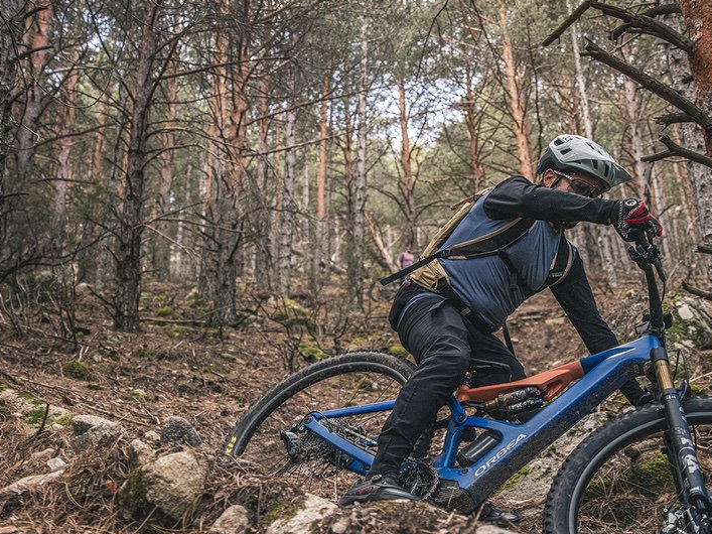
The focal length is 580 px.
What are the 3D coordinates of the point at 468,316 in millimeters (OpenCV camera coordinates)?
(575, 254, 2858)

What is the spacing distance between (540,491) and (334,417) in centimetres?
127

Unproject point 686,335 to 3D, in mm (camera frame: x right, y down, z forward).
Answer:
(3545, 731, 5876)

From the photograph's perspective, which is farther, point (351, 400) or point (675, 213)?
point (675, 213)

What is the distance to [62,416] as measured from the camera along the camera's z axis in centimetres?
350

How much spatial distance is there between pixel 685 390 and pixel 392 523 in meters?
1.30

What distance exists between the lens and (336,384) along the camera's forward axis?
3580mm

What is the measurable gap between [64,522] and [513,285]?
6.94 feet

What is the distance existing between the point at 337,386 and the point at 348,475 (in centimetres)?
52

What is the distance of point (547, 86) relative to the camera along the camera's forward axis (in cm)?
1688

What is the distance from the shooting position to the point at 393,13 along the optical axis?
15352 mm

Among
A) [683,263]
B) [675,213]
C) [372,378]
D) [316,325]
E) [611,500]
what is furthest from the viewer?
[675,213]

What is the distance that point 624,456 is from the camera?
300 cm

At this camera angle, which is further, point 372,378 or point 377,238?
point 377,238

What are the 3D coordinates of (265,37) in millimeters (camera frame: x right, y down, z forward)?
(-1572, -4076, 10622)

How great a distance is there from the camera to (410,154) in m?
15.7

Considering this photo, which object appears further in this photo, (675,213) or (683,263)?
(675,213)

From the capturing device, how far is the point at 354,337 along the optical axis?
32.2 feet

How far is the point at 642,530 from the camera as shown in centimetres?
256

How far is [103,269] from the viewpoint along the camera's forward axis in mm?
16025

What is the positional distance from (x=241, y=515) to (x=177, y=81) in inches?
651

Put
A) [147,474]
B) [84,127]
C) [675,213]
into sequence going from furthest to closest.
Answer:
[675,213] > [84,127] > [147,474]

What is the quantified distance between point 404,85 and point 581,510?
15.9 m
